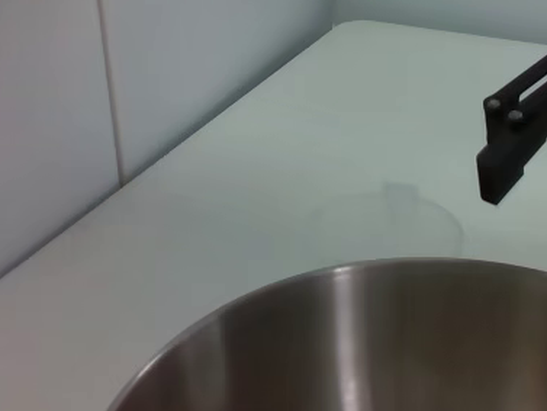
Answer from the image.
Q1. Which one is more distant from the lens: pixel (95, 144) or the bowl near (456, 296)?
(a) pixel (95, 144)
(b) the bowl near (456, 296)
A1. (a) pixel (95, 144)

Q2. Which one is more distant from the lens: pixel (247, 270) or pixel (302, 147)?
(a) pixel (302, 147)
(b) pixel (247, 270)
A2. (a) pixel (302, 147)

Q3. Which one is more distant from the lens: pixel (359, 3) or pixel (273, 206)?
(a) pixel (359, 3)
(b) pixel (273, 206)
A3. (a) pixel (359, 3)

Q4. Which one is more distant from the lens: pixel (393, 124) or pixel (25, 32)?
(a) pixel (393, 124)
(b) pixel (25, 32)
A4. (a) pixel (393, 124)

Q5. How far off is the bowl near (456, 296) from pixel (302, 147)?
(a) 12 in
(b) 17 in
(c) 24 in
(d) 34 in
A5. (a) 12 in

Q6. Now find how far pixel (247, 270) is from pixel (25, 32).
(a) 14 in
(b) 7 in
A6. (b) 7 in

Q7. What distance separates pixel (273, 206) from pixel (95, 144)?
(a) 9 in
(b) 5 in
A7. (b) 5 in

